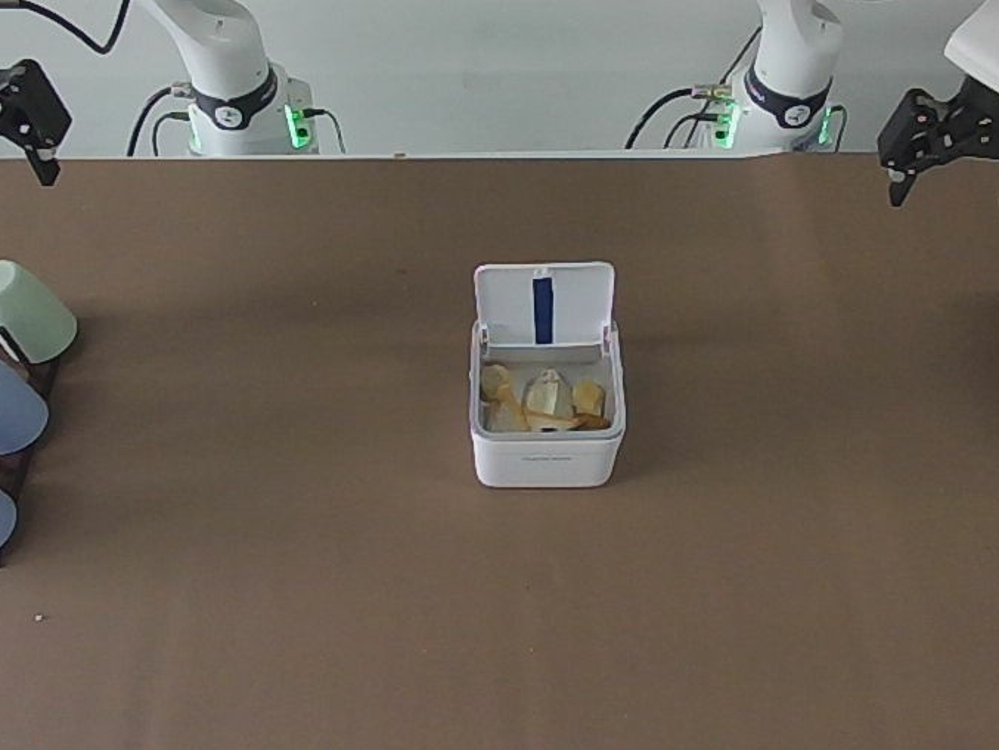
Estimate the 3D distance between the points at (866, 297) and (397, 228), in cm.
59.3
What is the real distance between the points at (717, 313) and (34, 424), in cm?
77.3
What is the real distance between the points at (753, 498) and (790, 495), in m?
0.041
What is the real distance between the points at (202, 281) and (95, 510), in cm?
30.5
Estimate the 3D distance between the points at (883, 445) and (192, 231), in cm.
87.0
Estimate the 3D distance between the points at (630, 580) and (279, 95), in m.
0.867
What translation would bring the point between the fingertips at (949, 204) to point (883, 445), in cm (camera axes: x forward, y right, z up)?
24.2, 4.2, -22.9
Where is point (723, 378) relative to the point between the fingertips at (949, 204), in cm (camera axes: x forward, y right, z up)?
29.4, -12.1, -15.9
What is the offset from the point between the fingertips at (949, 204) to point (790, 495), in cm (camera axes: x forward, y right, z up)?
21.0, -6.9, -27.8
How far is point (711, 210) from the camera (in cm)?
119.9
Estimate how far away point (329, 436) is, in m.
0.990
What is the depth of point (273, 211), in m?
1.180
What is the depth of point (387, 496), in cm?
94.6
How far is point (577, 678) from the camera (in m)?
0.845
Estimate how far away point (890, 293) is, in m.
1.110
